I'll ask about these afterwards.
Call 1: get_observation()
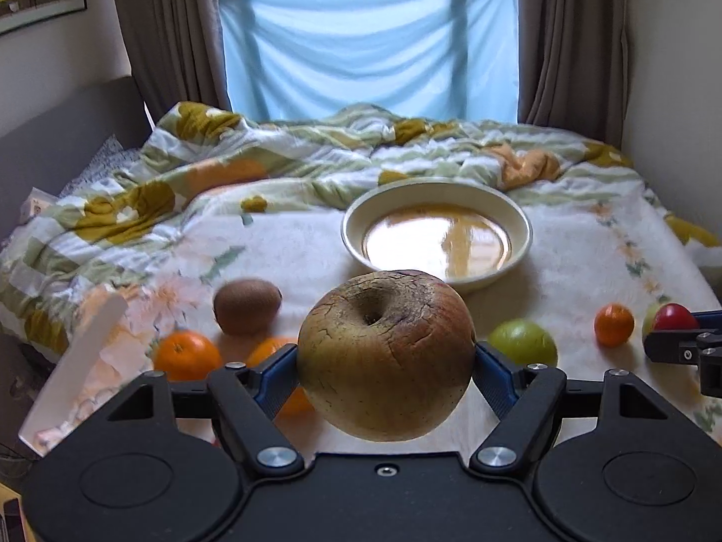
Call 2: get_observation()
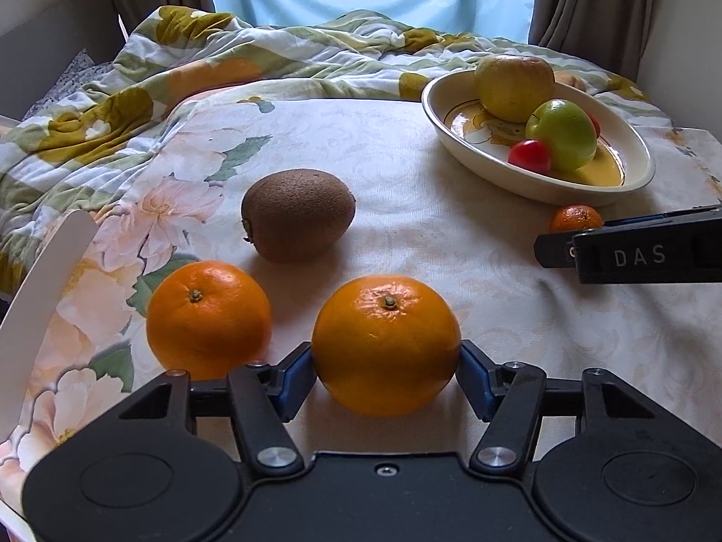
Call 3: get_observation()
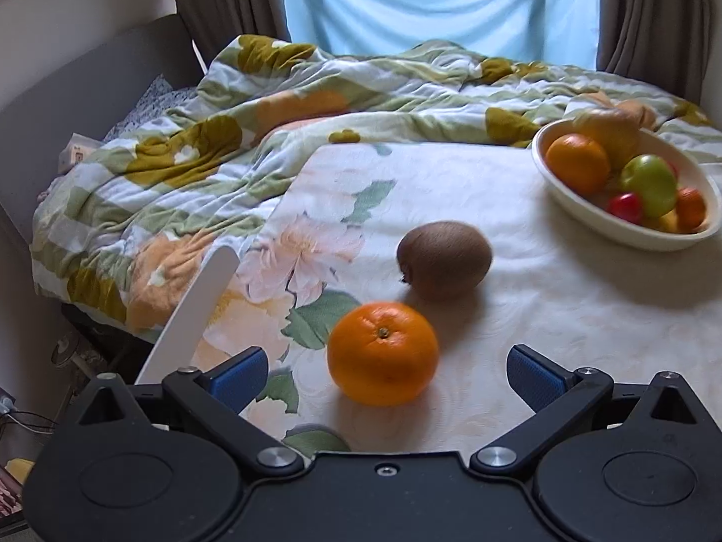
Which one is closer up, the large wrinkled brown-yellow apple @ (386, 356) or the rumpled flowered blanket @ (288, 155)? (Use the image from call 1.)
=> large wrinkled brown-yellow apple
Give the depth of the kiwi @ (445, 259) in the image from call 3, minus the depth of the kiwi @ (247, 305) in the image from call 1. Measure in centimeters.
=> -7.9
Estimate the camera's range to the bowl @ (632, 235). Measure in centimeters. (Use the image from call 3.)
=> 22.5
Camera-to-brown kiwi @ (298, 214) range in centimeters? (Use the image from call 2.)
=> 18.3
